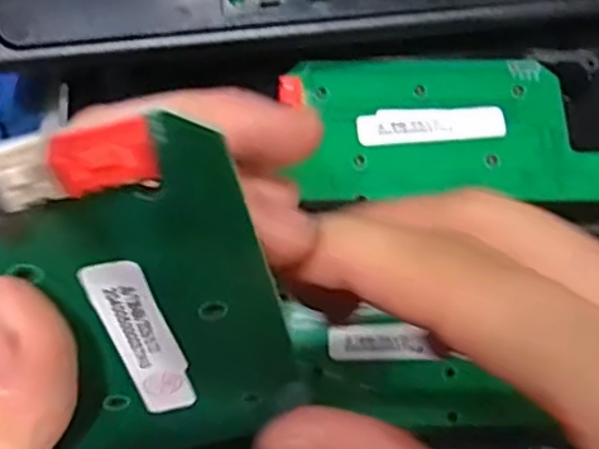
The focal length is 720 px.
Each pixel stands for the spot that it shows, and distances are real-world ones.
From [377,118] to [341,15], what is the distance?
0.04 meters

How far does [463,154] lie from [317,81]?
0.06m

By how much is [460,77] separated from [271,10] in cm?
7.1

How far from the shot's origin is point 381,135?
9.48 inches

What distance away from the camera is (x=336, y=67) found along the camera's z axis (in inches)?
9.81

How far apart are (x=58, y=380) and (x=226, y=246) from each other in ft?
0.11

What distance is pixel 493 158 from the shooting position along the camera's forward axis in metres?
0.24

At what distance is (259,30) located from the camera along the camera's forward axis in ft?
0.75

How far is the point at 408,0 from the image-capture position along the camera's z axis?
0.759 feet

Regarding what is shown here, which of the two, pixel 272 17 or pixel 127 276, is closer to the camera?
pixel 127 276

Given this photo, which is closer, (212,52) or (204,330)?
(204,330)

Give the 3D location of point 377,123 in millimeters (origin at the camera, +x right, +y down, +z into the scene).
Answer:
(26, -35, 242)

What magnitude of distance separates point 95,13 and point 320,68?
7.7 cm

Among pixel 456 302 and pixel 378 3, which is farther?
pixel 378 3

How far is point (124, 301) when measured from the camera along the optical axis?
0.13 metres

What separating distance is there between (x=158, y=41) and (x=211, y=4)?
0.82 inches

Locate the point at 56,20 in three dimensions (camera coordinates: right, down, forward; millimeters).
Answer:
(-78, -65, 224)

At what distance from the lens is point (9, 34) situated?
22.2 cm

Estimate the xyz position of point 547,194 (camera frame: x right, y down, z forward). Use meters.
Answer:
(0.080, -0.010, 0.234)

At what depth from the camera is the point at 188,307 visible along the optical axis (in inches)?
5.25

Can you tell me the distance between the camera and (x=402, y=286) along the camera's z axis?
4.98 inches
